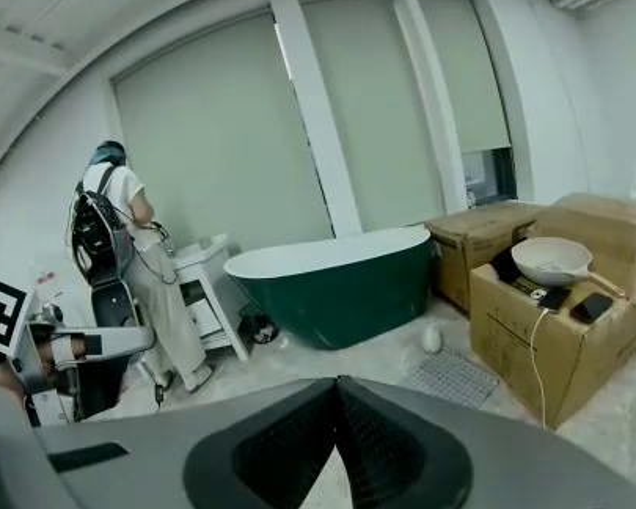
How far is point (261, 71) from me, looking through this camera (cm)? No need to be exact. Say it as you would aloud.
one hundred sixty centimetres
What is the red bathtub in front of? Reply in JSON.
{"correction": "the bathtub is dark green, not red", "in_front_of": "large windows with blinds pulled down"}
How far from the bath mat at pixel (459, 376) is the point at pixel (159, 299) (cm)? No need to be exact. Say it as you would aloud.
one hundred fifty-nine centimetres
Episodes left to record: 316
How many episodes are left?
316 episodes
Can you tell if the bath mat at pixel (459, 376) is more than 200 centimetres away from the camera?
no
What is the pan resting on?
The pan is on a cardboard box.
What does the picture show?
A white room with a dark green bathtub, cardboard boxes, and a person wearing a backpack standing at a small white stand, seen past a gripper.
